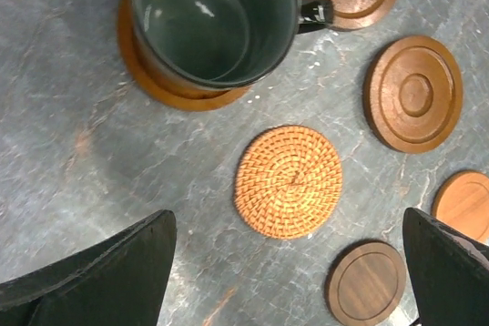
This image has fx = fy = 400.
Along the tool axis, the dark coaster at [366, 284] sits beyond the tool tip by 7.4 centimeters.
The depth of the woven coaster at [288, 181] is 33.7 centimeters.
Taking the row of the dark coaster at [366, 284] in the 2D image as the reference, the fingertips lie above it.
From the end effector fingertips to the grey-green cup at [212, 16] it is 19.9 centimeters.
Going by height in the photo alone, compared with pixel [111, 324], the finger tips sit higher.
